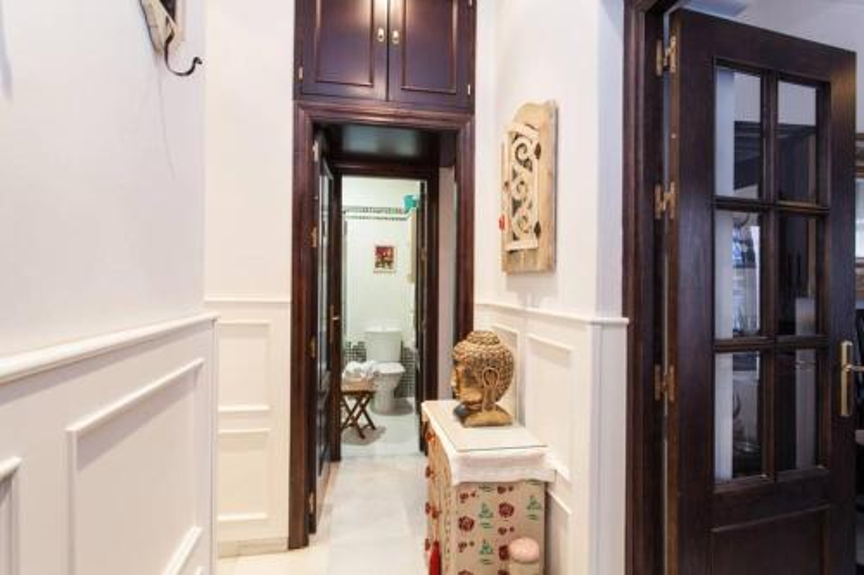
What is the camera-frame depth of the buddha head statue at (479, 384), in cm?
195.3
